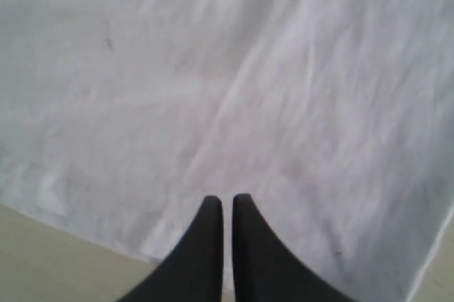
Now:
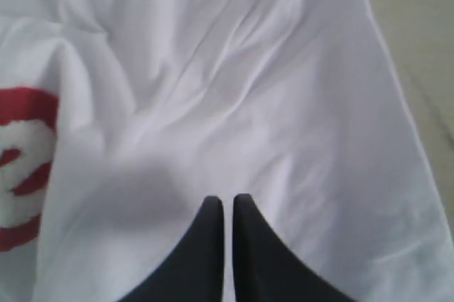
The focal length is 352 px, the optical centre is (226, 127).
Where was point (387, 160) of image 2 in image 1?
out of view
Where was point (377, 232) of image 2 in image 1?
out of view
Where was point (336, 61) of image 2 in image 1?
out of view
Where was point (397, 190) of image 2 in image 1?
out of view
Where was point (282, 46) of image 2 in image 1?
out of view
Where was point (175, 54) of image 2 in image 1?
out of view
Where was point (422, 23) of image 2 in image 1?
out of view
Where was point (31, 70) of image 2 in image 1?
out of view
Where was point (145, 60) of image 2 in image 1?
out of view
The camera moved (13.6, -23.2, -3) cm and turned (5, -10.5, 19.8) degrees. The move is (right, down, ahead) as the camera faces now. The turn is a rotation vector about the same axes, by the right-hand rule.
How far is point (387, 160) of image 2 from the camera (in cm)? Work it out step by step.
In image 1: out of view, so can't triangulate
Estimated depth ≈ 14.9 cm
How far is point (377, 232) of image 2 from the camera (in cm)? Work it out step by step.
In image 1: out of view, so can't triangulate
Estimated depth ≈ 15.3 cm
